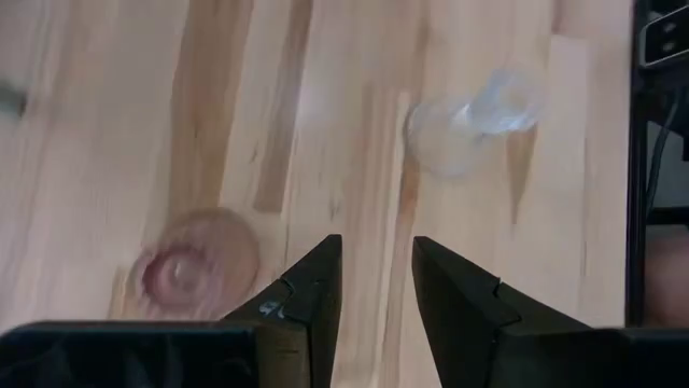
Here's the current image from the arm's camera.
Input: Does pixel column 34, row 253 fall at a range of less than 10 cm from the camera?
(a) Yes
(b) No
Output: b
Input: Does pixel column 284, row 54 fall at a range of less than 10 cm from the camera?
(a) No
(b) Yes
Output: a
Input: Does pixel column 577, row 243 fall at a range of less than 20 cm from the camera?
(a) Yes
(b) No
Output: b
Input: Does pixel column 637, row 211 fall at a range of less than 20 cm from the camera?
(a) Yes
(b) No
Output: b
